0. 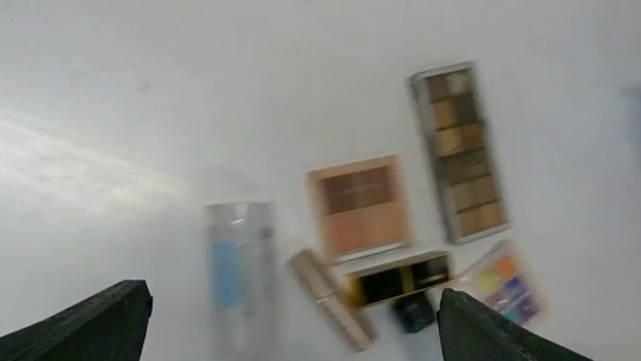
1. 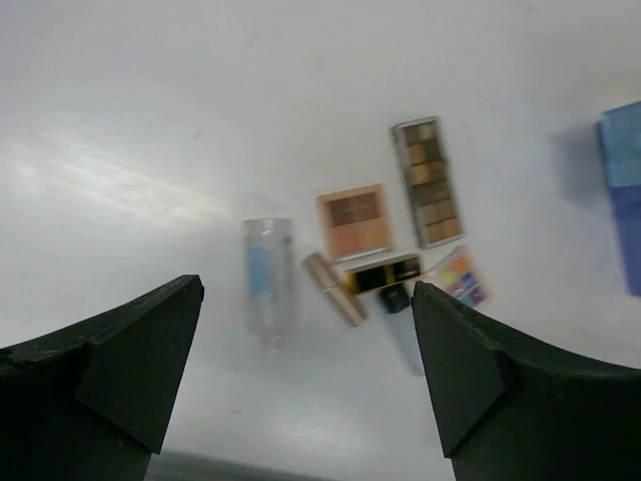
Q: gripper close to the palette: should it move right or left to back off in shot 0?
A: left
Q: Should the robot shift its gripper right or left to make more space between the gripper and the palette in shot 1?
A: left
